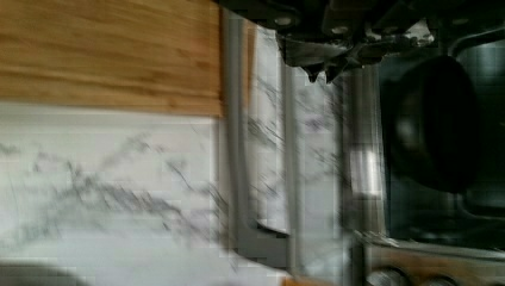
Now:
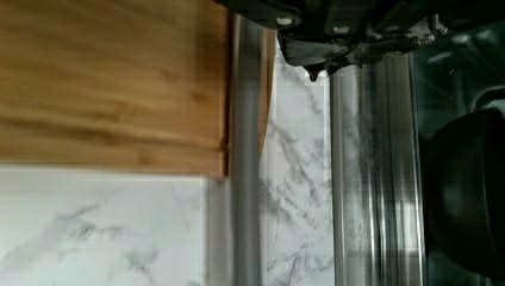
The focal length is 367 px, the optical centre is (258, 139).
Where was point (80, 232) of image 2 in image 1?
[139, 147]
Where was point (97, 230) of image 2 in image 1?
[148, 147]
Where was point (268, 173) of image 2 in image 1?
[258, 115]
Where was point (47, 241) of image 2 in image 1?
[122, 151]
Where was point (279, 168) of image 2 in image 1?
[267, 111]
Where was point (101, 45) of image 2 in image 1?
[142, 38]
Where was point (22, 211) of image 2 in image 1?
[108, 134]
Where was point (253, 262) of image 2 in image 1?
[241, 165]
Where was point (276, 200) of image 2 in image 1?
[265, 134]
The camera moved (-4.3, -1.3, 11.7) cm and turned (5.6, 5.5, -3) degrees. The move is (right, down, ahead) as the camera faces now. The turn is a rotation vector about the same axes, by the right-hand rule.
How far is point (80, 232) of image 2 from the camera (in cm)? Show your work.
Same point in image 1: (139, 147)
Lens distortion: small
Corrected for the turn = (139, 147) rotated by (-5.6, -5.5, 3) degrees = (97, 177)
Shift in y = 177 - 232 = -55 px
Pixels from centre = 177 - 139 = 38 px
Depth = (focal length × move down - pixels from centre × move ahead) / shift = (367 × (-1.3) - 38 × 11.7) / (-55) = (-477.1 - 444.6) / (-55) = -921.7 / (-55) = 16.8 cm
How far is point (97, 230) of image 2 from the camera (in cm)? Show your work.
Same point in image 1: (148, 147)
Lens distortion: small
Corrected for the turn = (148, 147) rotated by (-5.6, -5.5, 3) degrees = (106, 177)
Shift in y = 177 - 230 = -53 px
Pixels from centre = 177 - 139 = 38 px
Depth = (focal length × move down - pixels from centre × move ahead) / shift = (367 × (-1.3) - 38 × 11.7) / (-53) = (-477.1 - 444.6) / (-53) = -921.7 / (-53) = 17.4 cm
